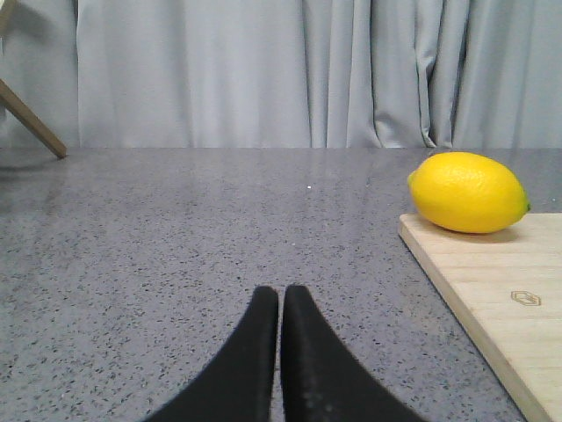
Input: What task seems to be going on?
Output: Unclear, perhaps picking up the lemon
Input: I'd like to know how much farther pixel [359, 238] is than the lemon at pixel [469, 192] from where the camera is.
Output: Roughly 64 mm
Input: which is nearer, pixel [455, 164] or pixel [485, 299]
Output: Pixel [485, 299]
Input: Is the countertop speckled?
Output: Yes, the countertop is speckled.
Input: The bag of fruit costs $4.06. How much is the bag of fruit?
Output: $4.06
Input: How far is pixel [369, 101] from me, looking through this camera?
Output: Roughly 696 mm
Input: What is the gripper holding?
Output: Nothing
